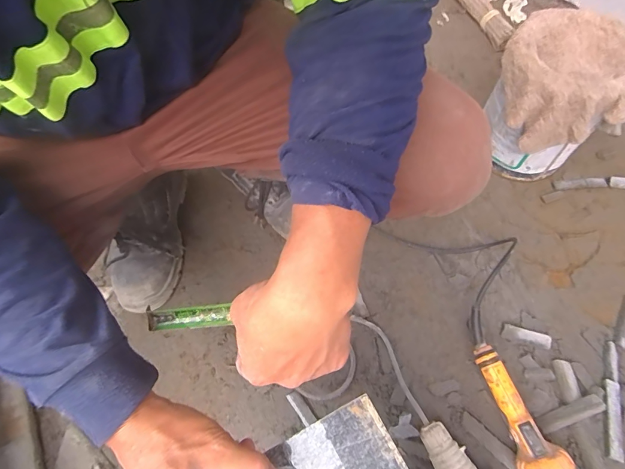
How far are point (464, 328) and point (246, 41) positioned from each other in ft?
1.601

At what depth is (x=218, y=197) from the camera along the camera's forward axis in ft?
2.307

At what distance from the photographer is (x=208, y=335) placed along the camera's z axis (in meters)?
0.589

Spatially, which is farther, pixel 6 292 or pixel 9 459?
pixel 9 459

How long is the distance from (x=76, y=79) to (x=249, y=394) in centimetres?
45.3

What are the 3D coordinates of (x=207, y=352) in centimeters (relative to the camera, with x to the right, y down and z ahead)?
(-16.8, 18.9, 58.2)

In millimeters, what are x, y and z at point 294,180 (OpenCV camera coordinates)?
(-12, -38, 252)

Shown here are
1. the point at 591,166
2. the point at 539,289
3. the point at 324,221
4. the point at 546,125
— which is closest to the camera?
the point at 324,221

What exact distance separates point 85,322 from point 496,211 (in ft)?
2.008

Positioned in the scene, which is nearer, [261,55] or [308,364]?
[308,364]

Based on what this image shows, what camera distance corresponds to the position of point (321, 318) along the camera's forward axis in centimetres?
24.0

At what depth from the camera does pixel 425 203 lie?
310 mm

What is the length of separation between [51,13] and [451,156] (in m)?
0.294

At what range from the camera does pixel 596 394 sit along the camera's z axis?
493 millimetres

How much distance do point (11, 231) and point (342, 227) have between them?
0.844 ft

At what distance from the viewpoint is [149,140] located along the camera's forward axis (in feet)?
1.204

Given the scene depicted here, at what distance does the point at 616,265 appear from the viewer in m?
0.585

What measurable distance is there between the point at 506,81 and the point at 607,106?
0.130 metres

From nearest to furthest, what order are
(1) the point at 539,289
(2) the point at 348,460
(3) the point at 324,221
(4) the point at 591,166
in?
(3) the point at 324,221
(2) the point at 348,460
(1) the point at 539,289
(4) the point at 591,166

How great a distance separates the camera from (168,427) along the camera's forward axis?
27.5cm

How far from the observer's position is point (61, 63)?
9.62 inches

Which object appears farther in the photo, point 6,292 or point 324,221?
point 6,292

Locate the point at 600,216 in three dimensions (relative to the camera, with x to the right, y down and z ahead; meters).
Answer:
(0.490, -0.030, 0.617)
